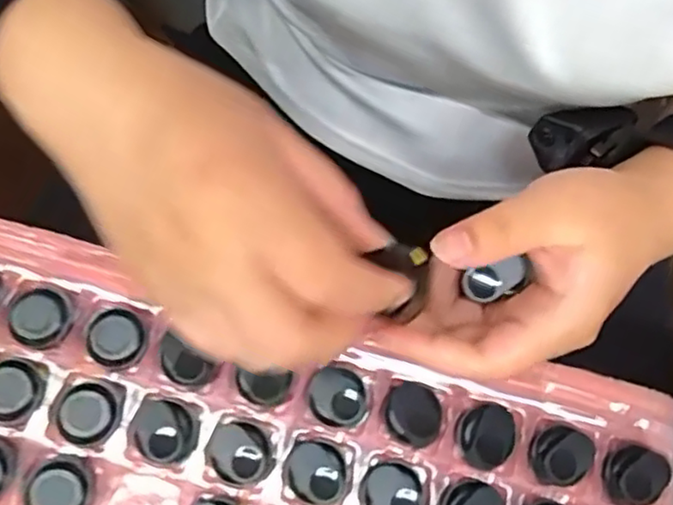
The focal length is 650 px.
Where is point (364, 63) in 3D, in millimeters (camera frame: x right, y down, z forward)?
(17, -116, 404)

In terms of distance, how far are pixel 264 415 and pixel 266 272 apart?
134 mm

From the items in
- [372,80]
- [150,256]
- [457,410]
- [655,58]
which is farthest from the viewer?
[372,80]

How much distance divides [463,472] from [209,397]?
129 millimetres

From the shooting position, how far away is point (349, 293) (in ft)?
0.715

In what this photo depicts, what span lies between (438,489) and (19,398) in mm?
201

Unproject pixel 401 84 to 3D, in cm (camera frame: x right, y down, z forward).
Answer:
(4.0, -10.3, 39.9)

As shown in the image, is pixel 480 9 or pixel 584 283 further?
pixel 480 9

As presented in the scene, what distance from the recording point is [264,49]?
17.60 inches

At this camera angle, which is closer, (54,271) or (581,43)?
(581,43)

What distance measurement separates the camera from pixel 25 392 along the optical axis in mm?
315

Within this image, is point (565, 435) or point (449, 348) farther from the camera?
point (565, 435)

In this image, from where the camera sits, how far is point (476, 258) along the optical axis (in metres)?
0.242

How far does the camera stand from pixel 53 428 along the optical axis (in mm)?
311

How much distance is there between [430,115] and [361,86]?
0.047m

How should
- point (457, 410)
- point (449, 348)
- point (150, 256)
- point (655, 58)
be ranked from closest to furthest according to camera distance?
point (150, 256), point (449, 348), point (655, 58), point (457, 410)

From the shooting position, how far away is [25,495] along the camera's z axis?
0.303 meters

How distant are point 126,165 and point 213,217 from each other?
36mm

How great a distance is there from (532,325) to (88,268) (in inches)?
8.46

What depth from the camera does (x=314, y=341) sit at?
210 mm

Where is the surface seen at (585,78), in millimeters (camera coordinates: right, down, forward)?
(119, -83, 306)

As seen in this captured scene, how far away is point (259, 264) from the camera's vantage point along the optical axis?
0.208 m

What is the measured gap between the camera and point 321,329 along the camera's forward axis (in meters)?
0.212
